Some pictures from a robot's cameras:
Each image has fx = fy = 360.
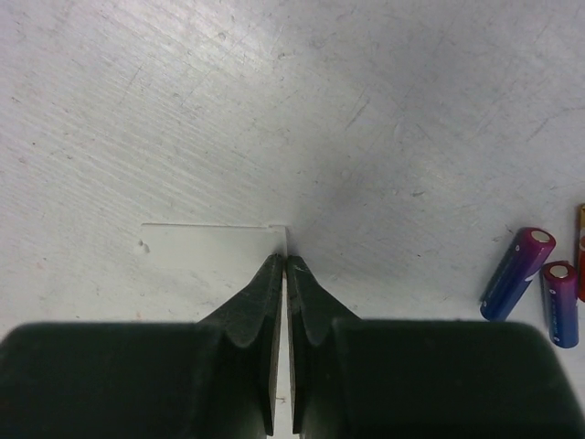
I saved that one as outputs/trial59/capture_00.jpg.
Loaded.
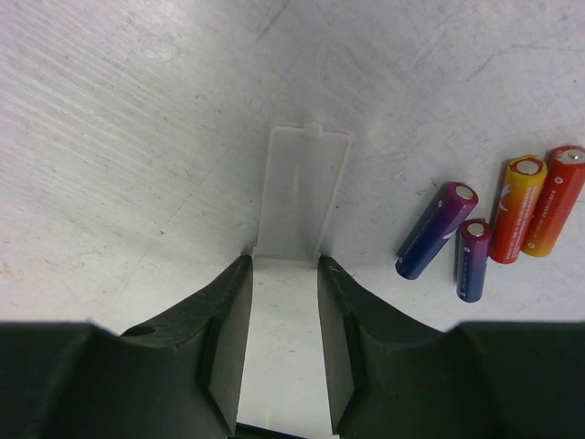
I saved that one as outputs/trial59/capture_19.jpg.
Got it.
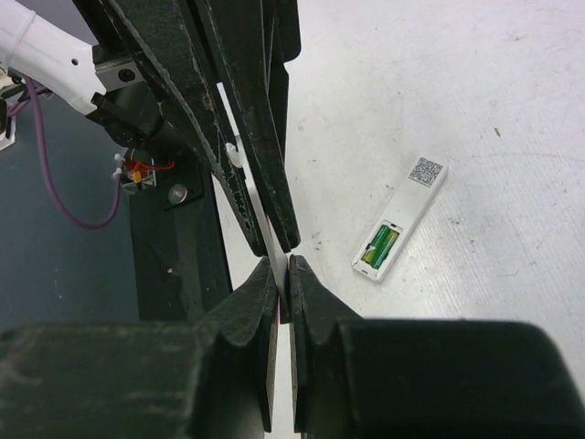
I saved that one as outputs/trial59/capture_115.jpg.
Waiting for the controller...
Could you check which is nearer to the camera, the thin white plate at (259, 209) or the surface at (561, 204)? thin white plate at (259, 209)
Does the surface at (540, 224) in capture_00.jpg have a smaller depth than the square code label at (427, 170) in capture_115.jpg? yes
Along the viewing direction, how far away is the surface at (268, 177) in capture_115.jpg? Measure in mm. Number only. 94
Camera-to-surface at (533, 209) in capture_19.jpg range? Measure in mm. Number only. 114
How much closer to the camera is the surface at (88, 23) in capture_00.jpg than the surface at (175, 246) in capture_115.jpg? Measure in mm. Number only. 381
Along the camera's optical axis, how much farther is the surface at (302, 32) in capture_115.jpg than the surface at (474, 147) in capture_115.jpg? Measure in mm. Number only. 133
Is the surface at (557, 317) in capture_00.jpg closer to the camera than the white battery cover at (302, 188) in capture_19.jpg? no
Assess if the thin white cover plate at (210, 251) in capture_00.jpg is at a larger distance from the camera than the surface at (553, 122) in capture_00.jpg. yes
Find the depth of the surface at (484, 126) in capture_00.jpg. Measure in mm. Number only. 107
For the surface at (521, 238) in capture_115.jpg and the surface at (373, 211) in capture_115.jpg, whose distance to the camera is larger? surface at (373, 211) in capture_115.jpg
